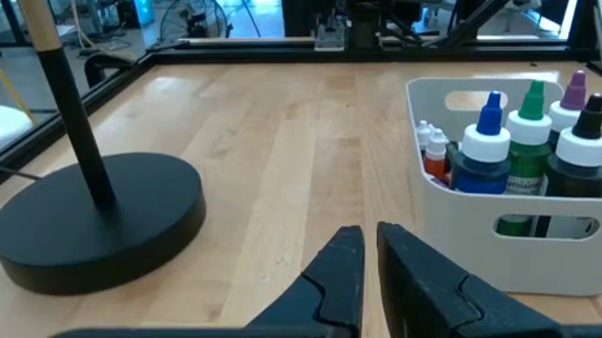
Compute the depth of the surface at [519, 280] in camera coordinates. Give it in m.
0.26 m
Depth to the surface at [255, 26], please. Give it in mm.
3205 mm
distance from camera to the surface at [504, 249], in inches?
10 in
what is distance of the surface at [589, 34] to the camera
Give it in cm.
65 cm
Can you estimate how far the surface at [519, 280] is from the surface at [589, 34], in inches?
23 in
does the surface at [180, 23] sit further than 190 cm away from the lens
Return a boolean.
true
